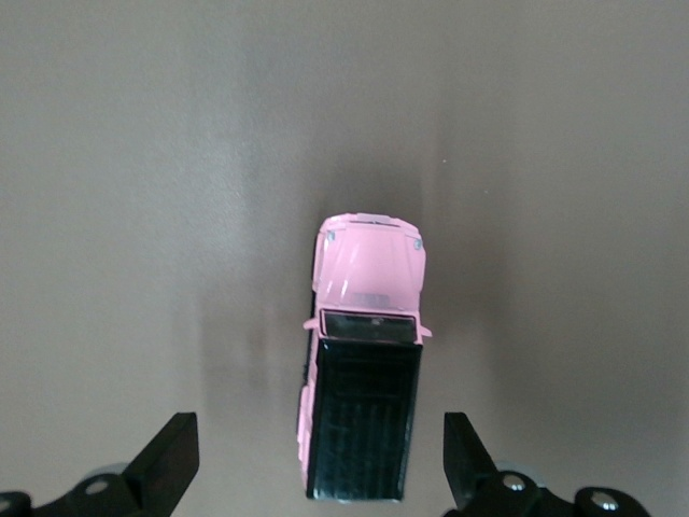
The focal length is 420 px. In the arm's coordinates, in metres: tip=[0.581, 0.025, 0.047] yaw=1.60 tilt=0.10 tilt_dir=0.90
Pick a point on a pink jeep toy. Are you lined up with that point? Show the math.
Pink jeep toy: pixel (364, 329)
Spot straight below the gripper: (321, 411)
Offset right in the picture ~ 0.019 m
Offset up in the picture ~ 0.031 m
Picture right, in the arm's axes = (cos(yaw), sin(yaw)) = (cos(1.60), sin(1.60)) = (-0.029, 1.000)
Picture up, in the arm's axes = (-sin(yaw), cos(yaw)) = (-1.000, -0.029)
Move = offset right * picture right + offset up * picture up = 0.019 * (-0.029, 1.000) + 0.031 * (-1.000, -0.029) = (-0.032, 0.018) m
Goal = tip + move = (0.581, 0.025) + (-0.032, 0.018) = (0.549, 0.043) m
Distance to move = sqrt((-0.032)**2 + 0.018**2) = 0.037 m
Lined up (within 0.02 m)? 0.037 >= 0.02, so no
